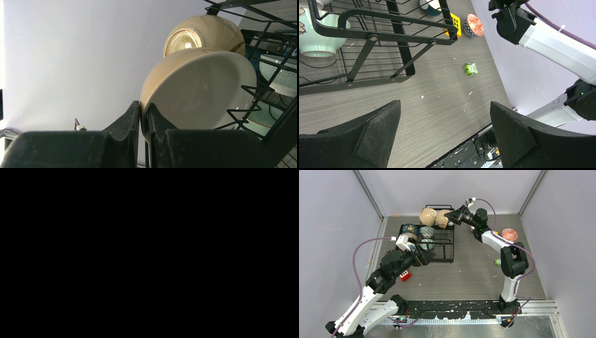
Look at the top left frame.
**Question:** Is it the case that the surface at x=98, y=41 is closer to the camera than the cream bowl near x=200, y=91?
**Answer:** nope

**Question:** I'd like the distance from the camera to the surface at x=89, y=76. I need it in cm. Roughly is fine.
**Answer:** roughly 73 centimetres

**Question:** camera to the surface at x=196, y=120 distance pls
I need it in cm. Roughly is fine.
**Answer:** roughly 18 centimetres

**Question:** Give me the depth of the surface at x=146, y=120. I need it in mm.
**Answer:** roughly 124 millimetres

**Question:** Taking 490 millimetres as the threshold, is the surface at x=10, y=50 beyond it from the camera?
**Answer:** yep

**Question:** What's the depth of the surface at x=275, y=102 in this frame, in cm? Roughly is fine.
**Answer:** roughly 34 centimetres

